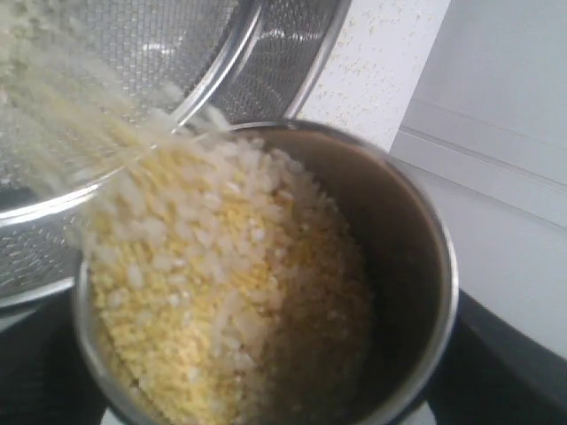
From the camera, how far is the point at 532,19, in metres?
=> It's 0.693 metres away.
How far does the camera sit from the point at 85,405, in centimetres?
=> 8.9 centimetres from the camera.
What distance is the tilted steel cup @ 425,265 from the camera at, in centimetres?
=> Around 9.7 centimetres.
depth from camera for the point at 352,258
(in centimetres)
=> That's 11.3 centimetres.
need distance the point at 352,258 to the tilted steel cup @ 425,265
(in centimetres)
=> roughly 2.2 centimetres
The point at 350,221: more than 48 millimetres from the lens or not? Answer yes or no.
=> Yes.
